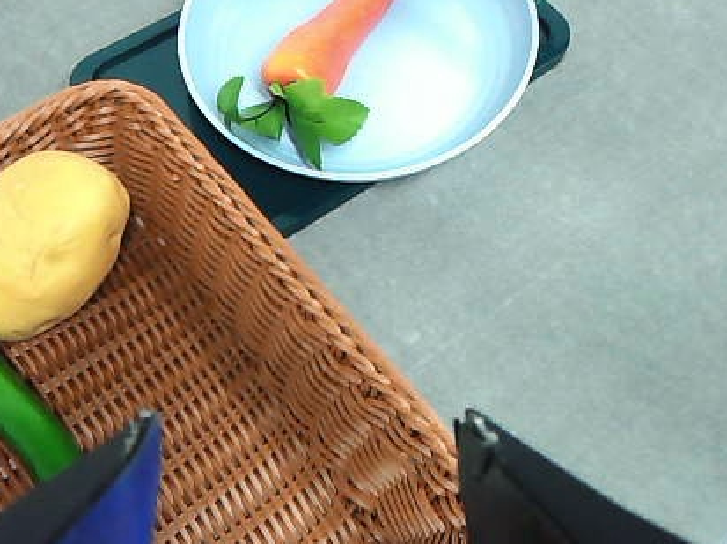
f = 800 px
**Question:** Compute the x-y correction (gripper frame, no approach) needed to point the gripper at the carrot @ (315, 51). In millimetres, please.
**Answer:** 3mm right; 35mm up.

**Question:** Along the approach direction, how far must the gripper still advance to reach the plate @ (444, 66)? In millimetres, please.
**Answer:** Around 378mm.

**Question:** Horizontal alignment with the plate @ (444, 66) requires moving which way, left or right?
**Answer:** Right.

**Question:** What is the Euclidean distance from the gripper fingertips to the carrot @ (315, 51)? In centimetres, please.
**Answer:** Around 33.3cm.

